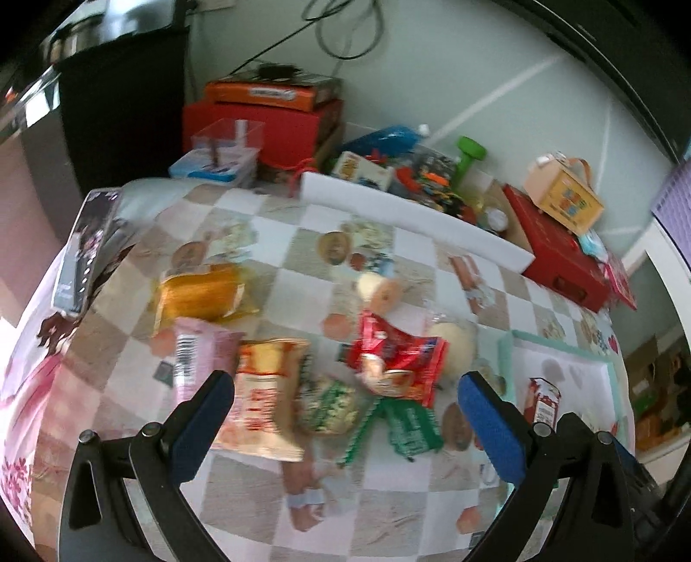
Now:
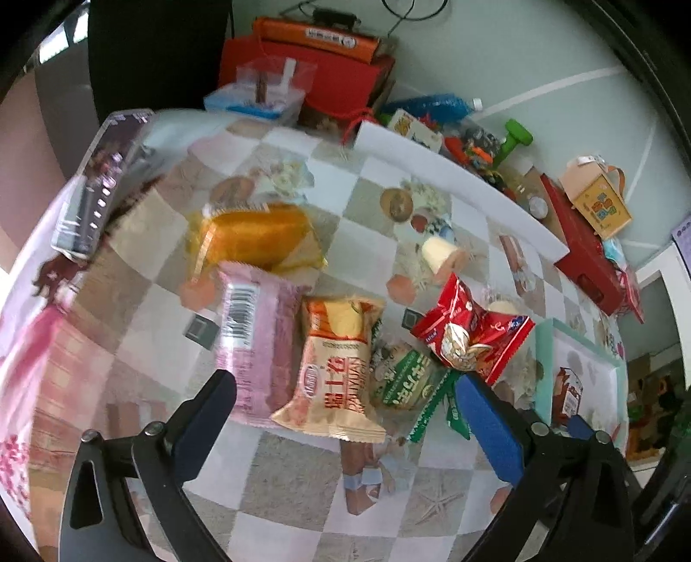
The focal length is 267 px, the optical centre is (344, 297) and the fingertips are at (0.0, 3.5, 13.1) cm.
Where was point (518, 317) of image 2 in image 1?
[434, 339]
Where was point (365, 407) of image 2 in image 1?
[281, 429]
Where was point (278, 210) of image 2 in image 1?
[215, 270]
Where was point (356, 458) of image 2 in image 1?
[298, 479]
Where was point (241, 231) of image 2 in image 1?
[185, 291]
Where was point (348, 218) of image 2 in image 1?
[286, 268]
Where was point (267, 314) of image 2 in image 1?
[206, 357]
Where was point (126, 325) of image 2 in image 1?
[110, 370]
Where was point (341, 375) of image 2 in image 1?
[260, 403]
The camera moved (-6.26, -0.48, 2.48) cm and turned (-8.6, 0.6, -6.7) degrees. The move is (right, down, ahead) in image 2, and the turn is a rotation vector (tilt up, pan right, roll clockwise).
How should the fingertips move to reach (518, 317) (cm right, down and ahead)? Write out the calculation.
Same point in image 1: (434, 339)
Lens distortion: too large to triangulate
Depth ≈ 15.3 cm
Right of the camera ≈ 11.8 cm
Down from the camera ≈ 1.3 cm
Offset = (right, down, depth) - fingertips = (11.8, 1.3, 15.3) - (0.0, 3.5, 13.1) = (11.8, -2.2, 2.2) cm
Would closing now pinch that exact spot? no
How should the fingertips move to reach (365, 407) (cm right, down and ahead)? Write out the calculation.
Same point in image 1: (281, 429)
Lens distortion: too large to triangulate
Depth ≈ 13.9 cm
Right of the camera ≈ 1.2 cm
Down from the camera ≈ 6.1 cm
Offset = (right, down, depth) - fingertips = (1.2, 6.1, 13.9) - (0.0, 3.5, 13.1) = (1.2, 2.6, 0.8) cm
Would closing now pinch that exact spot? no
